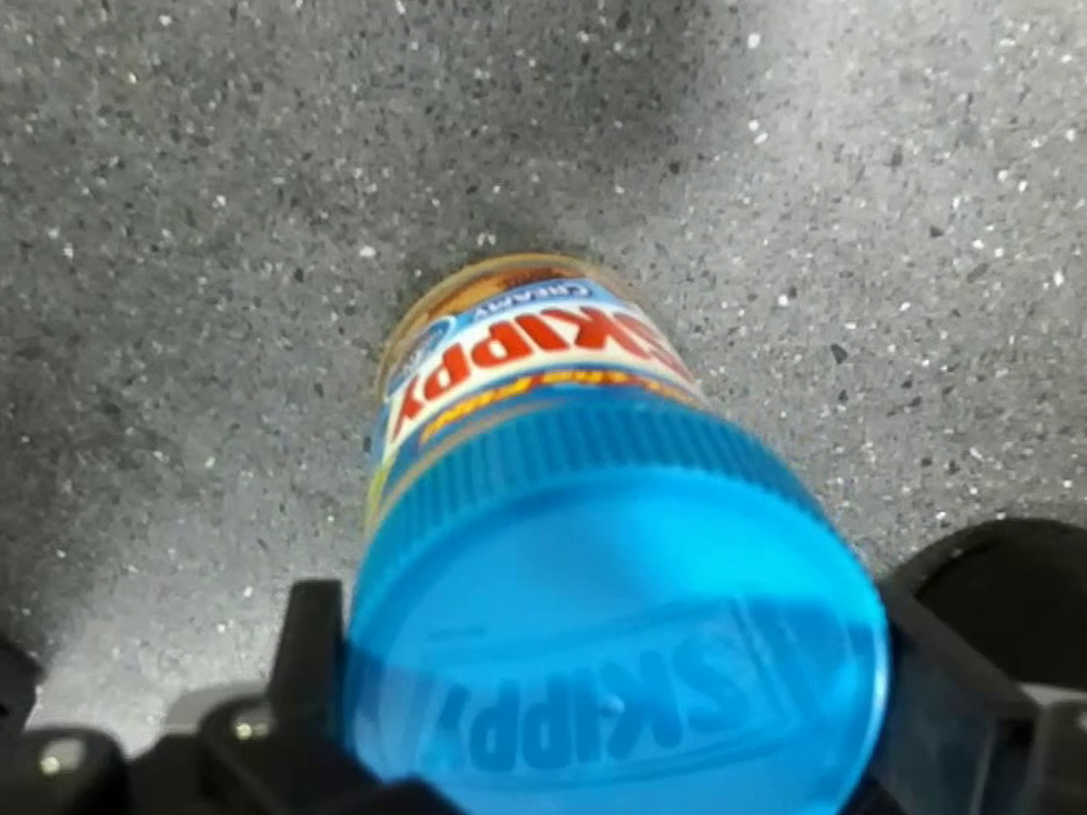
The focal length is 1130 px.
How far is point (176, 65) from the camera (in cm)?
25.1
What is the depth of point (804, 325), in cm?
27.6
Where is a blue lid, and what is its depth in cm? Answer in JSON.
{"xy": [618, 674], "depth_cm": 15.0}
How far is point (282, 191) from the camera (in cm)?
26.4
